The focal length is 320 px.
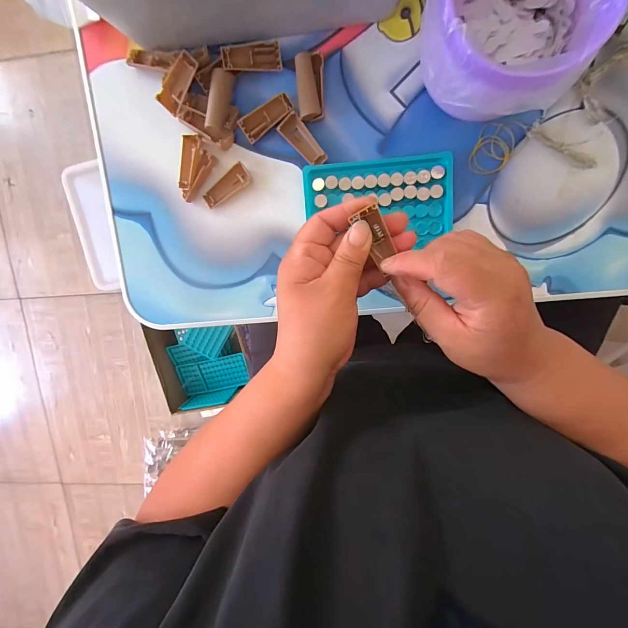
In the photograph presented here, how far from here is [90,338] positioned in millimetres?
914

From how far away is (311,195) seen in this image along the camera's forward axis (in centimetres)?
29.4

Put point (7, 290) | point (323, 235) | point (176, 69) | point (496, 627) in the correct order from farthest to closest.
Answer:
point (7, 290), point (176, 69), point (323, 235), point (496, 627)

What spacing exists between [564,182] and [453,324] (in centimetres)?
19.0

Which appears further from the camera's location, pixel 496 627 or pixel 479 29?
pixel 479 29

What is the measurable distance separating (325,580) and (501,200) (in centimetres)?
31.2

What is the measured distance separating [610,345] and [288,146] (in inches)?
33.85

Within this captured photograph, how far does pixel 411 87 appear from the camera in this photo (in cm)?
27.9

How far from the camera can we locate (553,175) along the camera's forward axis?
0.28m

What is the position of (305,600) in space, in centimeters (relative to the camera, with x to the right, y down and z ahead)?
(-0.4, 13.3, 14.8)

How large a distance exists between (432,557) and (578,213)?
0.982 ft

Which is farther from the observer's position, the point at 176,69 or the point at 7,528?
the point at 7,528

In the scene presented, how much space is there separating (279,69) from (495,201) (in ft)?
0.73

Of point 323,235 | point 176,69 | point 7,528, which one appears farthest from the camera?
point 7,528

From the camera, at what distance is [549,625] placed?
0.472 ft

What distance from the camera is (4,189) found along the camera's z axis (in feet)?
2.80

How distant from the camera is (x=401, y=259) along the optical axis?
0.20 meters

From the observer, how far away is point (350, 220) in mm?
221

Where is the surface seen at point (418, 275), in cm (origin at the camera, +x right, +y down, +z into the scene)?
(6.5, -2.4, 19.7)

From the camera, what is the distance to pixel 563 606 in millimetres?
147

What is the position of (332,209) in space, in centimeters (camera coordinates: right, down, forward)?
(1.3, -7.4, 22.6)

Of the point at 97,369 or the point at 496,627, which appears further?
the point at 97,369

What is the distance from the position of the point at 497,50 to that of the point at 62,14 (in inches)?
14.05
